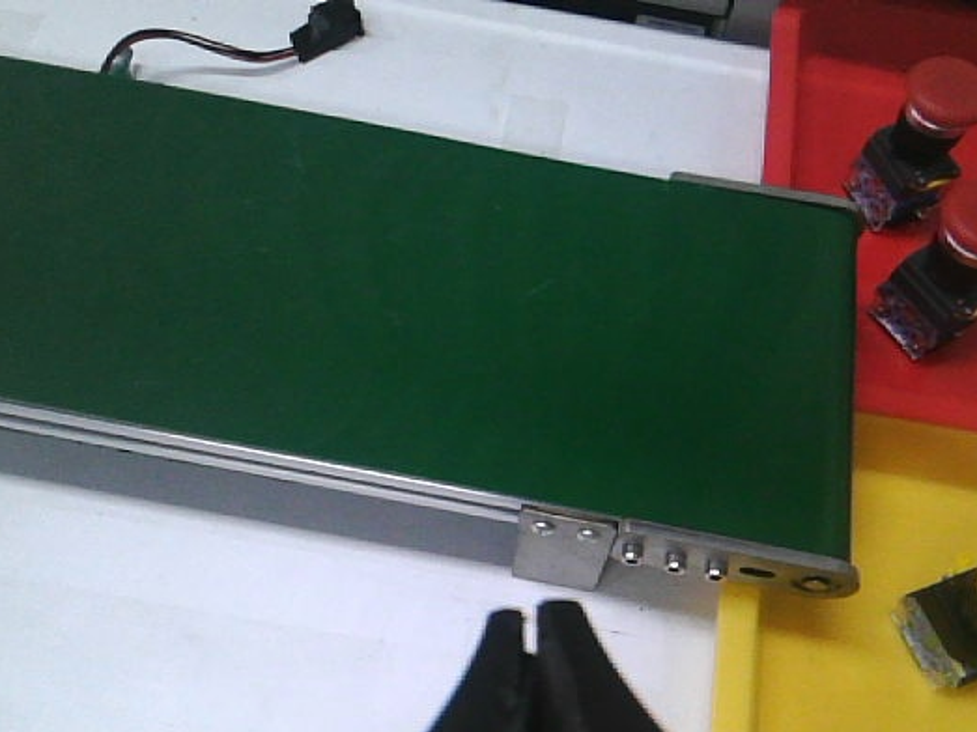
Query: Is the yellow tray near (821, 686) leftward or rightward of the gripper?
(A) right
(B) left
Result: (A) right
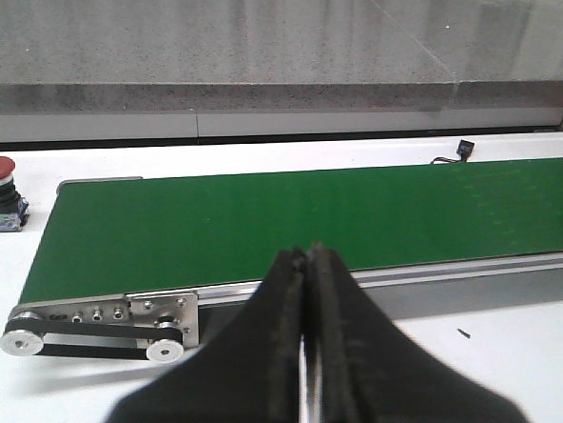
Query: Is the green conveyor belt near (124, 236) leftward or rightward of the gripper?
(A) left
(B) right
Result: (A) left
